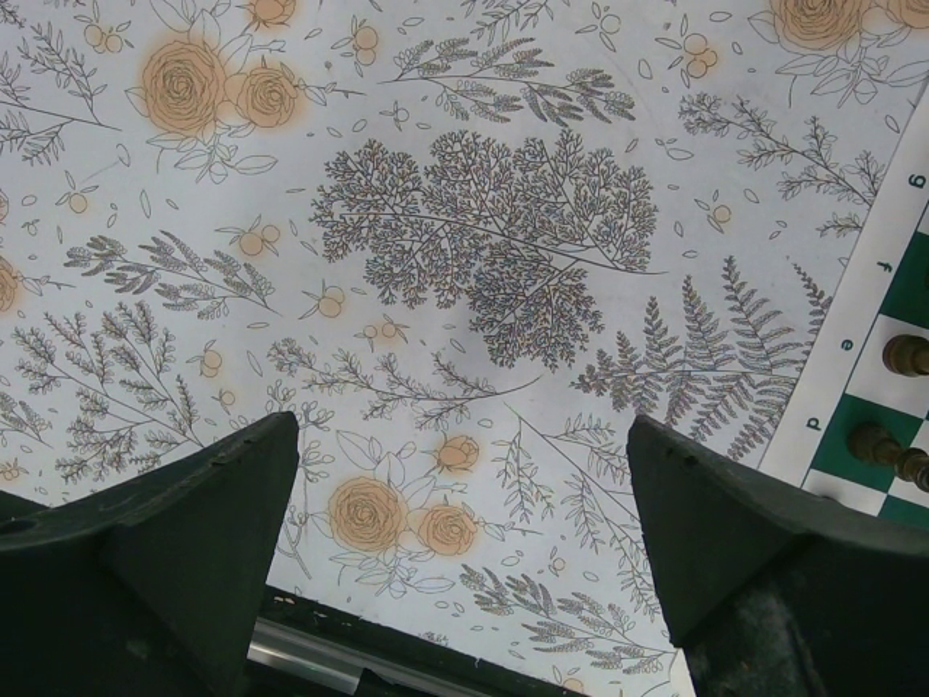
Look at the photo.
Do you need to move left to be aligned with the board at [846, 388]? no
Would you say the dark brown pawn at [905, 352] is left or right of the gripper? right
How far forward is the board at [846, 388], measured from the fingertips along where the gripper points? 70 mm
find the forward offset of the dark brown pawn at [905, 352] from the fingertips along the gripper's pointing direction 75 mm
